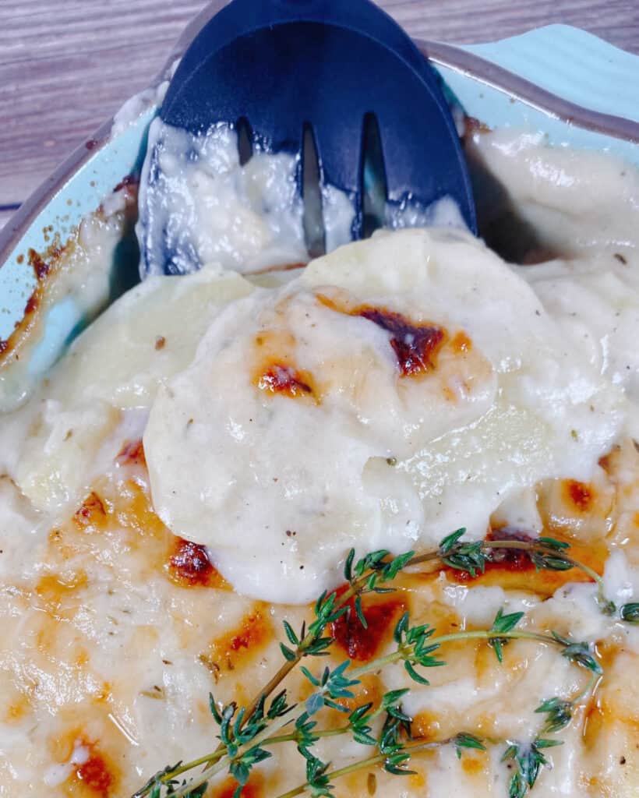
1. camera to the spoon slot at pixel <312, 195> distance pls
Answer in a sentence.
Seen from the camera, the spoon slot at pixel <312, 195> lies at a depth of 0.250 m.
